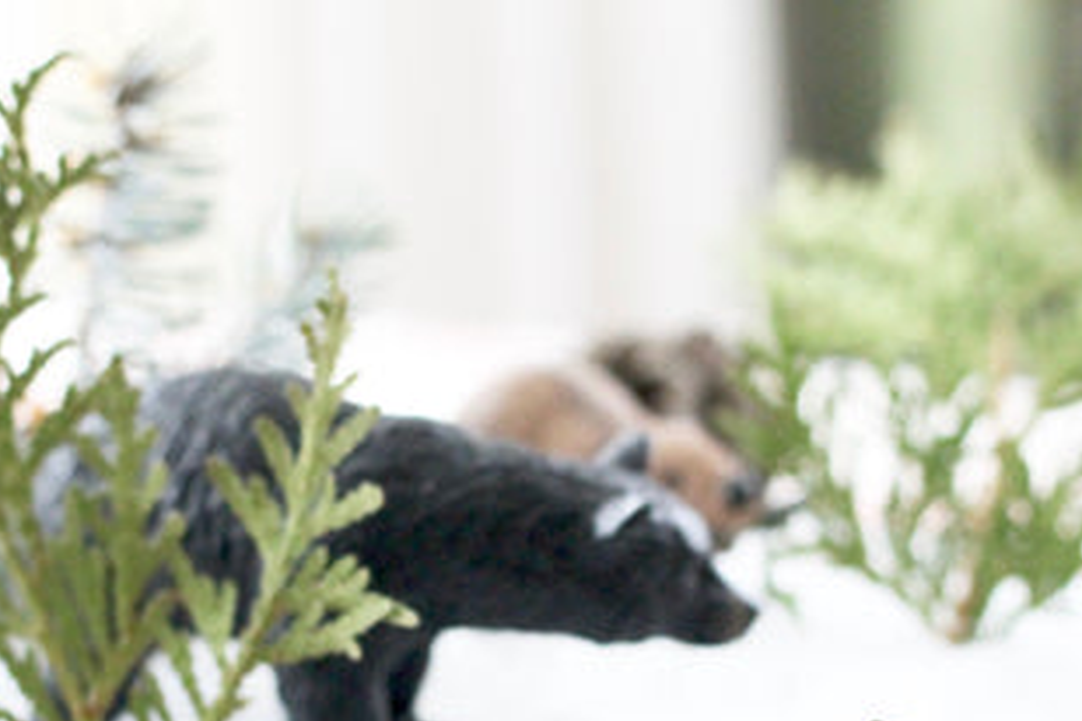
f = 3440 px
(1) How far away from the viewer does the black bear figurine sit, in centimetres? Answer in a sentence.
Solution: Relative to the camera, the black bear figurine sits at a depth of 53.8 cm.
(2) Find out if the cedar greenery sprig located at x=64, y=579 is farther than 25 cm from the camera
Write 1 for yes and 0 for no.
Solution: 1
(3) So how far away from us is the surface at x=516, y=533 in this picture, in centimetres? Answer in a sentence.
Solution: The depth of the surface at x=516, y=533 is 53.8 cm.
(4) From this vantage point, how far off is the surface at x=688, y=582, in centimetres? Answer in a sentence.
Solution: By my estimate, the surface at x=688, y=582 is 53.8 cm from the camera.
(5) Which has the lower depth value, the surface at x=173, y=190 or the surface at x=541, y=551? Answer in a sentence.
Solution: Comparing the surface at x=173, y=190 and the surface at x=541, y=551, the smaller distance from the camera belongs to the surface at x=541, y=551.
